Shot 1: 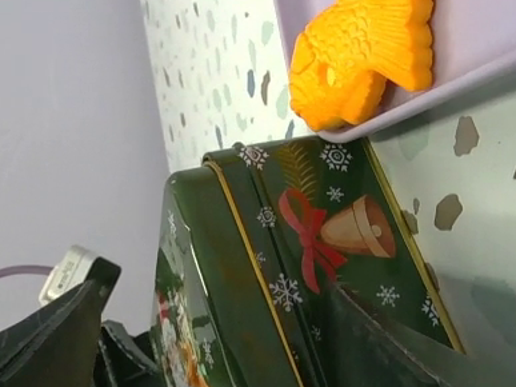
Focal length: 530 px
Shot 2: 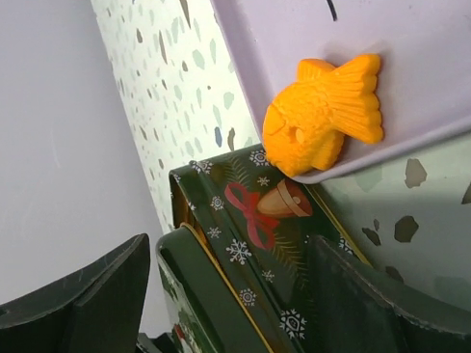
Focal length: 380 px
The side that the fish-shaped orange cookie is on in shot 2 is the right.
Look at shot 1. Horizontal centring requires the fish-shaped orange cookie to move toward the left.
